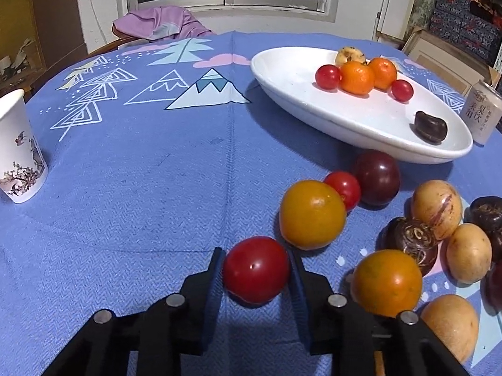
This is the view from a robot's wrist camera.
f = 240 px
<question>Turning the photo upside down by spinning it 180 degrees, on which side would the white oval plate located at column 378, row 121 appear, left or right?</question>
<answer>Left</answer>
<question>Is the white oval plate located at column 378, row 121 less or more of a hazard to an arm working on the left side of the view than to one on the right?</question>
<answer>Less</answer>
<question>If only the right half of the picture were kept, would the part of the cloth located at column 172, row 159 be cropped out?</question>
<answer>Yes</answer>
